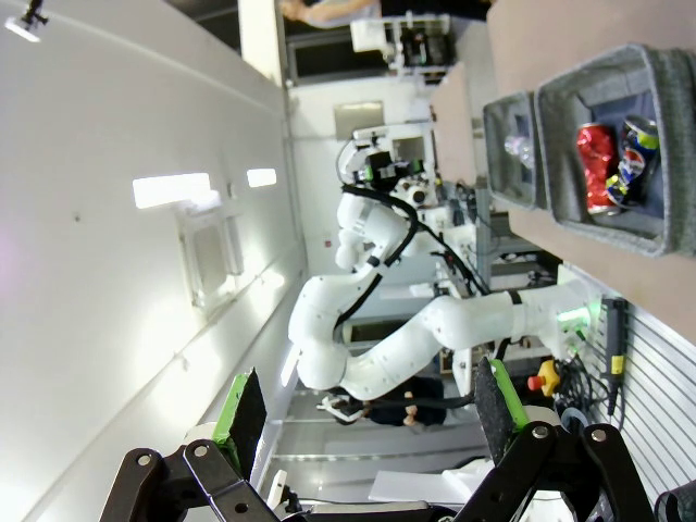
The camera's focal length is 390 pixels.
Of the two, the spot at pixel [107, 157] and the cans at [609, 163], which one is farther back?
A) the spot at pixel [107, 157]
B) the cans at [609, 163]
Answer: A) the spot at pixel [107, 157]
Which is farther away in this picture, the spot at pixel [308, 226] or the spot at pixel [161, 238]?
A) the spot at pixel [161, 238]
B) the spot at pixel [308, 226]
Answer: B) the spot at pixel [308, 226]
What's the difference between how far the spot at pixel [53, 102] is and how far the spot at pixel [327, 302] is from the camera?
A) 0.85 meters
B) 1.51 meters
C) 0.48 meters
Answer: C) 0.48 meters
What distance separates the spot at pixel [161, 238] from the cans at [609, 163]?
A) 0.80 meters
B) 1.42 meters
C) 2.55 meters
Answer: C) 2.55 meters
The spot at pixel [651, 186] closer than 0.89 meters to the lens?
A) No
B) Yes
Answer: B) Yes
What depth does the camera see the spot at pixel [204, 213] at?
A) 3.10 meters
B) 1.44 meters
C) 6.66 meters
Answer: A) 3.10 meters
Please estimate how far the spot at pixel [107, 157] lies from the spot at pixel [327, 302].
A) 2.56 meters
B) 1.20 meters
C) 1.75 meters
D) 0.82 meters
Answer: C) 1.75 meters
